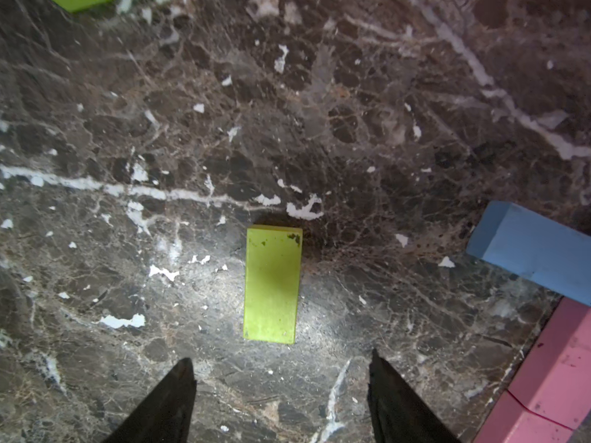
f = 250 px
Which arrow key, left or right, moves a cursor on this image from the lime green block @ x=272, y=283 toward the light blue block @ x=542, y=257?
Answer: right
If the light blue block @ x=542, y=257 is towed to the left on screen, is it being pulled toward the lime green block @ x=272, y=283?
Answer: yes
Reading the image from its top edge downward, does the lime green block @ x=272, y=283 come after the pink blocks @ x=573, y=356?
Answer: no
